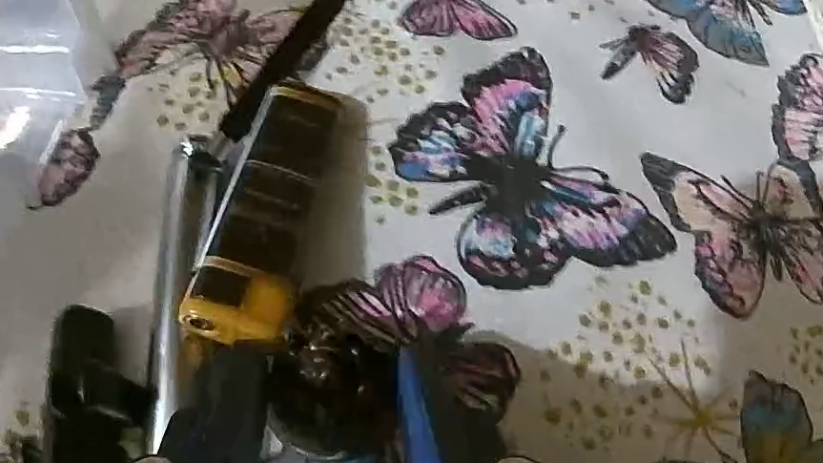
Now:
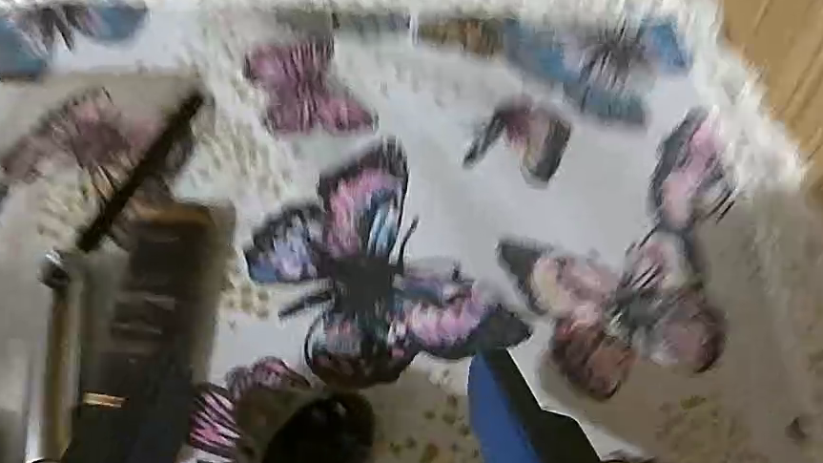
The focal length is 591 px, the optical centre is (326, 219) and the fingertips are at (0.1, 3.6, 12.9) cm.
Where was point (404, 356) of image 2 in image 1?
[557, 260]
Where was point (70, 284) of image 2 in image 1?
[203, 169]
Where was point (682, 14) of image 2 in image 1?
out of view
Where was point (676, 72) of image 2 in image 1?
[792, 15]
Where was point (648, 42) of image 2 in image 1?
out of view
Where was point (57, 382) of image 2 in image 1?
[189, 270]
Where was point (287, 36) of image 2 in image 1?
out of view
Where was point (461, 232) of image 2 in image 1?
[604, 144]
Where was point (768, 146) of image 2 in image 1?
out of view
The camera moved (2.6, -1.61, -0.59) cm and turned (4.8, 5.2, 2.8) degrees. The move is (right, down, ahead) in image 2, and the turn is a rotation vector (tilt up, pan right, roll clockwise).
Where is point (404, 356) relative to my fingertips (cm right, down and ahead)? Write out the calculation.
In image 1: (557, 260)
Lens distortion: too large to triangulate
Depth by eye ≈ 15.2 cm
Right of the camera = (x - centre x) · depth / focal length = (404 - 326) · 15.2 / 591 = 2.0 cm
Down from the camera = (y - centre y) · depth / focal length = (356 - 219) · 15.2 / 591 = 3.5 cm
Offset = (right, down, depth) - fingertips = (2.0, 3.5, 15.2) - (0.1, 3.6, 12.9) = (1.9, -0.1, 2.3) cm
Would closing now pinch that exact spot? no
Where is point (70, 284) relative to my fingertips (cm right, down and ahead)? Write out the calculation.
In image 1: (203, 169)
Lens distortion: too large to triangulate
Depth by eye ≈ 15.4 cm
Right of the camera ≈ -7.2 cm
Down from the camera ≈ 1.8 cm
Offset = (right, down, depth) - fingertips = (-7.2, 1.8, 15.4) - (0.1, 3.6, 12.9) = (-7.3, -1.8, 2.5) cm
Would closing now pinch that exact spot? no
